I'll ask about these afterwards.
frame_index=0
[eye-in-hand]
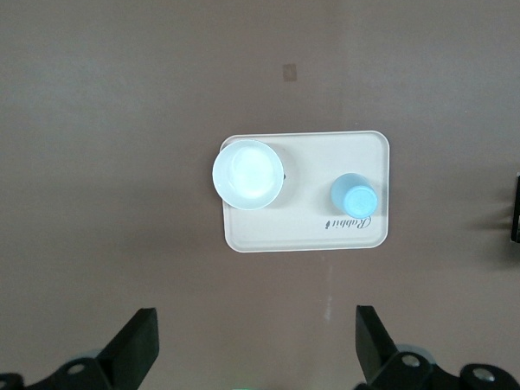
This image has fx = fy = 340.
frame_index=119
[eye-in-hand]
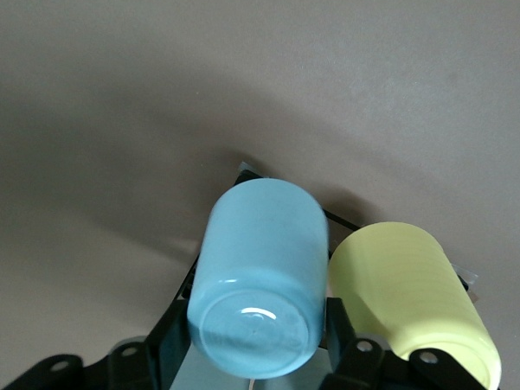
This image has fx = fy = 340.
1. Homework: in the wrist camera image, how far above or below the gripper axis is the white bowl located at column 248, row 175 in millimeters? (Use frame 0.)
44 up
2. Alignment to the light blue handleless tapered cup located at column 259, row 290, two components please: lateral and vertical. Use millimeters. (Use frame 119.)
2 right / 25 up
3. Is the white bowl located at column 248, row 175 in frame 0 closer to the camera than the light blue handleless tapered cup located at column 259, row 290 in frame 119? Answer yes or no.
no
